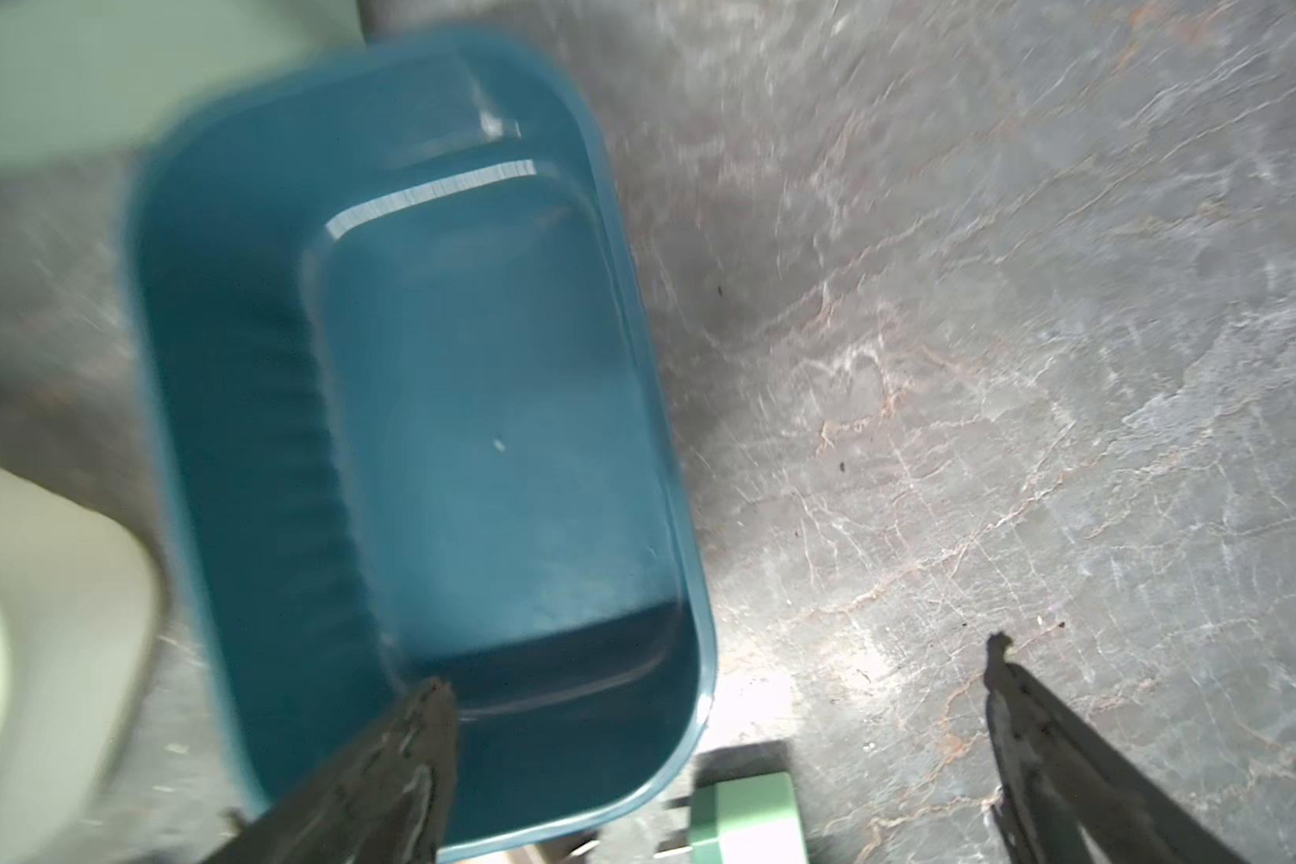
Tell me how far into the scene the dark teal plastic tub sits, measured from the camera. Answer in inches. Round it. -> 9 in
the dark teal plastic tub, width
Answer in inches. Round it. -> 7 in
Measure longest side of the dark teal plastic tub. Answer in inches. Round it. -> 10 in
